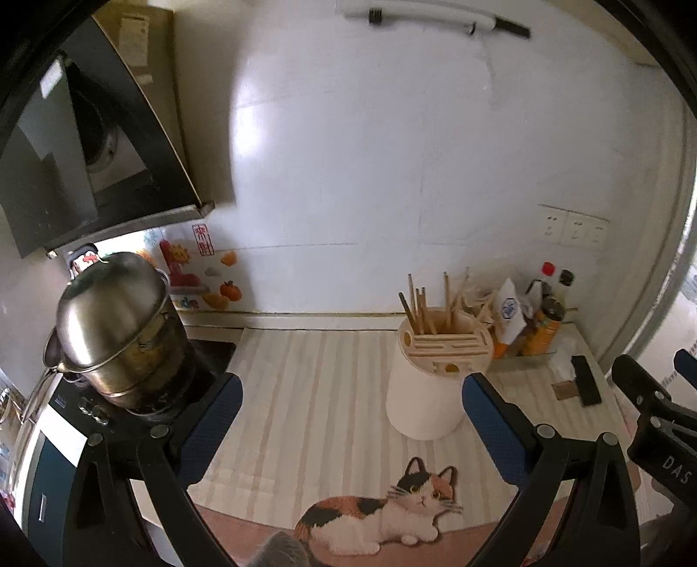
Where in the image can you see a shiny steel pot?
(113, 318)

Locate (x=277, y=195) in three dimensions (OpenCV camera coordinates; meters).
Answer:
(-0.137, -0.191, 0.456)

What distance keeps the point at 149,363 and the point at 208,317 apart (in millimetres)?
311

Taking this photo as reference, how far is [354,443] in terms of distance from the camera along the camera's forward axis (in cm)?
42.4

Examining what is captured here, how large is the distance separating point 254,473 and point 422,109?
0.69m

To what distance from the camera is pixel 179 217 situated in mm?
389

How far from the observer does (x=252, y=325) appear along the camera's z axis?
0.66 meters

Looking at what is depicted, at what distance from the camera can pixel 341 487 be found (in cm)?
35.8

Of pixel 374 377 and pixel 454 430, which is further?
pixel 374 377

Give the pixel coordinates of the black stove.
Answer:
[131,418]

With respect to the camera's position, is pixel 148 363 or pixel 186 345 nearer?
pixel 148 363

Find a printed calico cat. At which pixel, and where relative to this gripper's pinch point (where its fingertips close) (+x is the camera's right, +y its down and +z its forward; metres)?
(384,515), offset (0.053, 0.313, 0.184)

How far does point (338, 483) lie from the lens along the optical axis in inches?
14.30

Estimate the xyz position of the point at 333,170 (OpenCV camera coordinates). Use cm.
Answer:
(-3.0, -22.2, 42.8)

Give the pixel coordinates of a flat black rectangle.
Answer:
(587, 387)

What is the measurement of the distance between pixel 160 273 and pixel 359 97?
0.51 metres

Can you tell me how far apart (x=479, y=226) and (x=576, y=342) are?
0.49 metres

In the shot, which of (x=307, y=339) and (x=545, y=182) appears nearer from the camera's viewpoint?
(x=545, y=182)

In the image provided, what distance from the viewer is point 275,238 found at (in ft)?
1.70

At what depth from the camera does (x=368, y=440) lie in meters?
0.43

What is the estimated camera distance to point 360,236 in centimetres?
50.9
